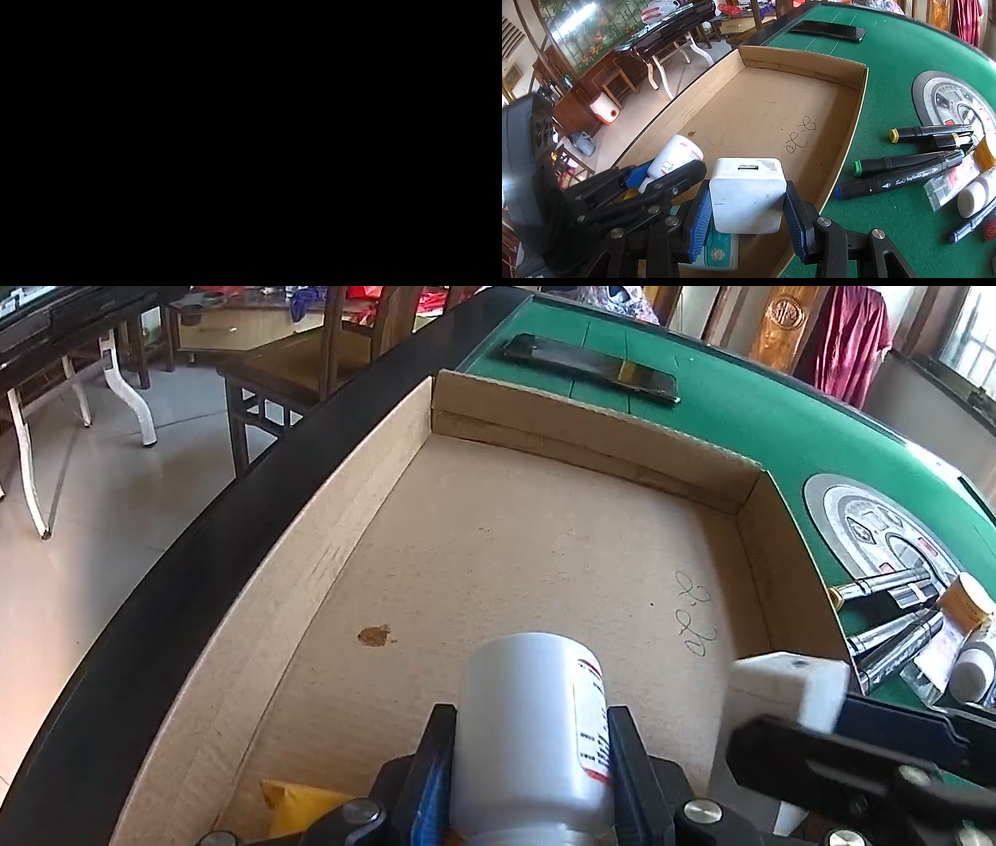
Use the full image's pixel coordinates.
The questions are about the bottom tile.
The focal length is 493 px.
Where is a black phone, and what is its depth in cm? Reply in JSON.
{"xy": [591, 364], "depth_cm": 39.9}
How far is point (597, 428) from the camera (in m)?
0.258
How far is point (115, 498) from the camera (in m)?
1.148
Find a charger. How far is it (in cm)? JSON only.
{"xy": [787, 693], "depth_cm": 10.2}
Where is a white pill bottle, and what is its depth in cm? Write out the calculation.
Pixel: (529, 736)
Endpoints: (452, 775), (610, 775)
Span in pixels = 610 - 452 = 158 px
Physical span ~ 3.1 cm
Distance = focal length * physical span / span in pixels = 493 * 3.1 / 158 = 9.7 cm
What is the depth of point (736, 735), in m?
0.107
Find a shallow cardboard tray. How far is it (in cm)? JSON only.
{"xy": [377, 497], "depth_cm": 20.8}
